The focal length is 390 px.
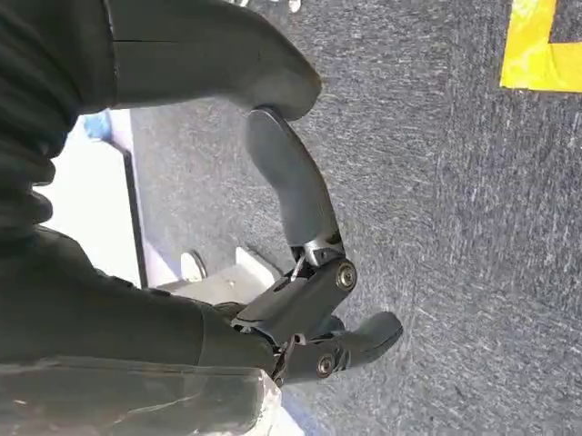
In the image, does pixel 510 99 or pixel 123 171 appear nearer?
pixel 510 99

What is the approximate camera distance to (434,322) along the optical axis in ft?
2.399

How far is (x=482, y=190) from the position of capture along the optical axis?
600 millimetres

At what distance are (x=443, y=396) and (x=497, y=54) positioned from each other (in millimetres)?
625

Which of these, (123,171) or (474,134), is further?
(123,171)

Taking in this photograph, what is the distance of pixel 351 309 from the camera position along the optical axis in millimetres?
930

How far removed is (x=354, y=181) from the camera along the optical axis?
2.745 feet

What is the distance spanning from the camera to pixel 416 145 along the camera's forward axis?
690 mm

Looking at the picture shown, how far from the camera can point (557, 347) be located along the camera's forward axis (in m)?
0.546

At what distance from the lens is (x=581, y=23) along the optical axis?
44.9 centimetres

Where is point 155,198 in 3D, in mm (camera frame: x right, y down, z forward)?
(-701, -102, 2126)

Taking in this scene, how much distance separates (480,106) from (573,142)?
0.143m

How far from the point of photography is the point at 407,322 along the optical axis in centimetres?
78.7

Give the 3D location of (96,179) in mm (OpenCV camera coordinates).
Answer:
(-1111, -223, 2361)

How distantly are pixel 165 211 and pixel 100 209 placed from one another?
57.0 centimetres

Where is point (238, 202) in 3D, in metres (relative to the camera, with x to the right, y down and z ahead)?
(-0.174, -0.054, 1.362)

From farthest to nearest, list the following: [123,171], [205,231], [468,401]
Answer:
[123,171]
[205,231]
[468,401]

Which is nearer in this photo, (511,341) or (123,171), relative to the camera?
(511,341)

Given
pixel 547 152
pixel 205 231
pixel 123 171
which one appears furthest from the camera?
pixel 123 171

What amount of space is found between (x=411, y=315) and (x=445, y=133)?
367 millimetres

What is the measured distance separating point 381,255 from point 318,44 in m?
0.474

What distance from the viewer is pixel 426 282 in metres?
0.729

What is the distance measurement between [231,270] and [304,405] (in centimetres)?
48.3
